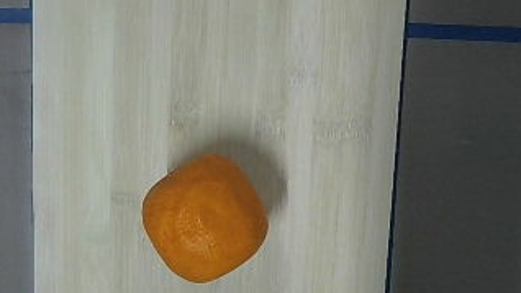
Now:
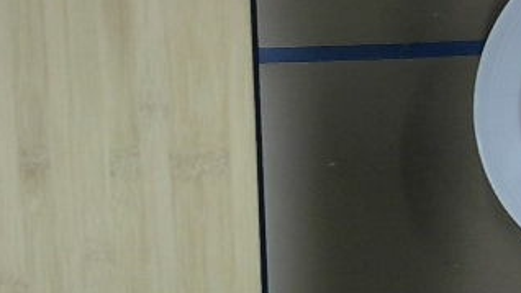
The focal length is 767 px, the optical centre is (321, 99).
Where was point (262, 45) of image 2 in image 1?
[413, 19]
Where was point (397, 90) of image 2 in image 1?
out of view
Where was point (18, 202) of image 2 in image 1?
[166, 153]
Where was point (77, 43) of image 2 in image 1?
[236, 4]
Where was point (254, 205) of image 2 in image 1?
[391, 176]
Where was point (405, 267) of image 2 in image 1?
out of view
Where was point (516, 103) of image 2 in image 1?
out of view
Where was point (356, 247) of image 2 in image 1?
[485, 226]
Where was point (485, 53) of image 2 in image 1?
out of view
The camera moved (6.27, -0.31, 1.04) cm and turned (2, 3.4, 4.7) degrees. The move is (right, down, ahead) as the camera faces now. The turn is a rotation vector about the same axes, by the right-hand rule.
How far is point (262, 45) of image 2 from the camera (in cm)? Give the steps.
In image 1: (413, 19)
Lens distortion: small
Corrected for the turn = (413, 19) rotated by (-2, -3.4, -4.7) degrees = (361, 41)
Shift in x = 361 − 262 = 99 px
Pixels from centre = 361 − 321 = 40 px
Depth = (focal length × move right − pixels from centre × move ahead) ÷ shift = (767 × 6.27 − 40 × 1.04) ÷ 99 = (4809.09 − 41.6) ÷ 99 = 4767.49 ÷ 99 = 48.2 cm
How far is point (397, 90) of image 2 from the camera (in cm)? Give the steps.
In image 1: out of view, so can't triangulate
Depth ≈ 48.7 cm
